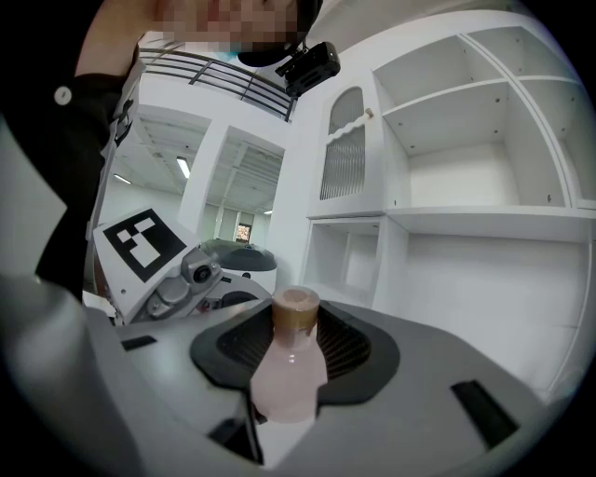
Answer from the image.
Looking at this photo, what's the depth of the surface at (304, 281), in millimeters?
approx. 519 millimeters

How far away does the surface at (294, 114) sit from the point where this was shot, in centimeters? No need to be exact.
approx. 169 centimeters

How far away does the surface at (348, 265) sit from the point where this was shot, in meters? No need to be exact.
approx. 0.64 meters

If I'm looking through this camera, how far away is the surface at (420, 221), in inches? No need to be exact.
approx. 11 inches

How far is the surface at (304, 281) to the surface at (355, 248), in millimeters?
approx. 292 millimeters

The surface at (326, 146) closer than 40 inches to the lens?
yes

